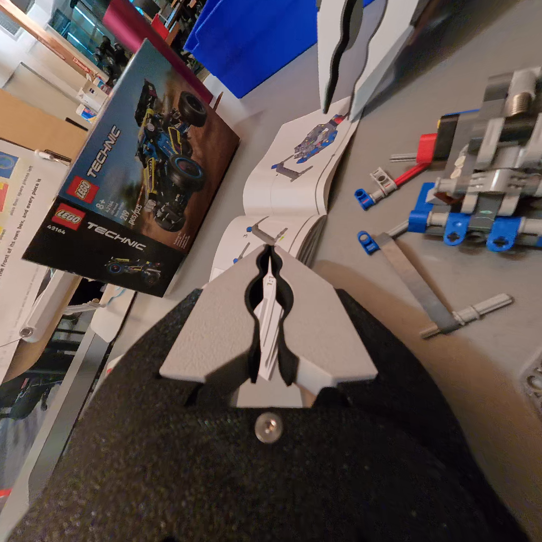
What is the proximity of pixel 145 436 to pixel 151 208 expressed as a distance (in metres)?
0.275

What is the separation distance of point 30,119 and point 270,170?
1.095 feet

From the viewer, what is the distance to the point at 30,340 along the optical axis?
0.888 ft

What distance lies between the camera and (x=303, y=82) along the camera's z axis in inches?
11.37

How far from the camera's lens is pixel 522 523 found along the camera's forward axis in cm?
8.0

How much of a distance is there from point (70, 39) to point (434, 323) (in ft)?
25.889

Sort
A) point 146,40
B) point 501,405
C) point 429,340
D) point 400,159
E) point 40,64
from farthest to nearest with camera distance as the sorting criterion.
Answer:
1. point 40,64
2. point 146,40
3. point 400,159
4. point 429,340
5. point 501,405

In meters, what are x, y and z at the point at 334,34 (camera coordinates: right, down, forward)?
(0.048, -0.180, 0.173)

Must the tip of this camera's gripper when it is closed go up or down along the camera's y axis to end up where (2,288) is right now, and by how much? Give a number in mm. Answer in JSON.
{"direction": "down", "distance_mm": 35}

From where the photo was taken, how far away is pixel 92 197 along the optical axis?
9.17 inches

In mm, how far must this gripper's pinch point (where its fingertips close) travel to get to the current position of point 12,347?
339

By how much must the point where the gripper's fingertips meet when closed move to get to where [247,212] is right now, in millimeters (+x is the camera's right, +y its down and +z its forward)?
(-26, -50, 99)

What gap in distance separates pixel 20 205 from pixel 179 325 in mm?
360

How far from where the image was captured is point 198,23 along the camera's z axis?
0.354 m

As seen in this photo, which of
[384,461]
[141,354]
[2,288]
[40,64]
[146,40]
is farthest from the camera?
[40,64]

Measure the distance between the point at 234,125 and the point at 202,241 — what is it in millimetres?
221

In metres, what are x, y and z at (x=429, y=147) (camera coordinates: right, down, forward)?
(0.092, -0.071, 0.132)

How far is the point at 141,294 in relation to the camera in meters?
0.366

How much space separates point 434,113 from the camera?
159mm

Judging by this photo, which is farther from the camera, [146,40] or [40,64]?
[40,64]

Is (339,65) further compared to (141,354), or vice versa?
(339,65)

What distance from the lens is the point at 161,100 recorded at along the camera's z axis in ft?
0.848

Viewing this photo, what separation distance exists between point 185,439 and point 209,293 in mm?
54

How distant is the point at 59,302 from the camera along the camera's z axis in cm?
28.7

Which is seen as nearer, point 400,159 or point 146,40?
point 400,159

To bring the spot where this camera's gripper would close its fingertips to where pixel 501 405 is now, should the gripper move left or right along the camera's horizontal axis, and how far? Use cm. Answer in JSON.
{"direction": "right", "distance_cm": 9.5}

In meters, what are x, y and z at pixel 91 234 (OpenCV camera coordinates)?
(-0.190, -0.038, 0.240)
